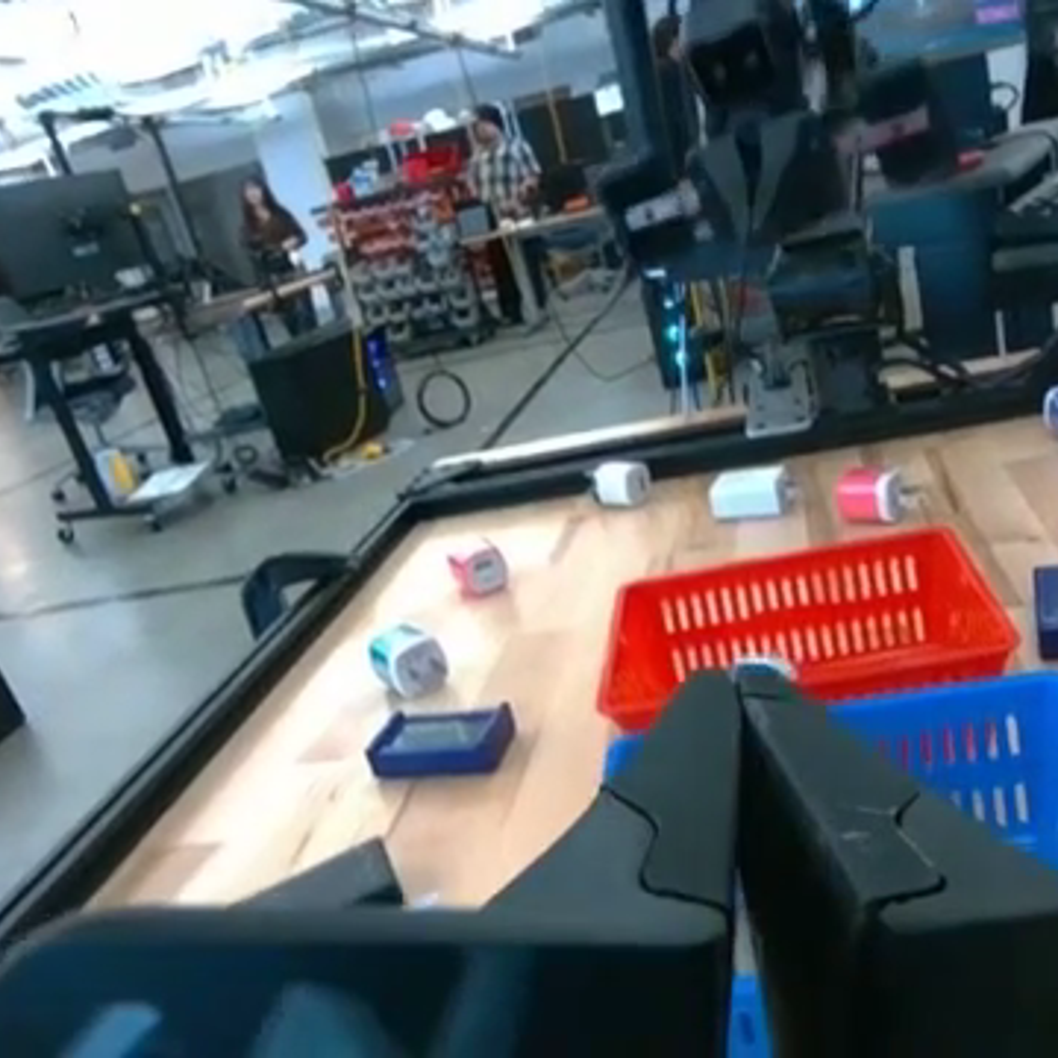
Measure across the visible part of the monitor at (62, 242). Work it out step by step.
True size ≈ 38.4 cm
Endpoints: (51, 180), (71, 290)
Size in pixels = √((71 − 51)² + (290 − 180)²) = 112 px
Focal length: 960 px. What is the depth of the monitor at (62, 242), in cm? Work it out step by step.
Depth = focal length × true size / size in pixels = 960 × 38.4 / 112 = 329.1 cm
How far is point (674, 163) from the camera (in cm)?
53.1
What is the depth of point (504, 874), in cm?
36.8
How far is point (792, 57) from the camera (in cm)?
48.7
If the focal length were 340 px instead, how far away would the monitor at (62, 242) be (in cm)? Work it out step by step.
Depth = focal length × true size / size in pixels = 340 × 38.4 / 112 = 116.6 cm
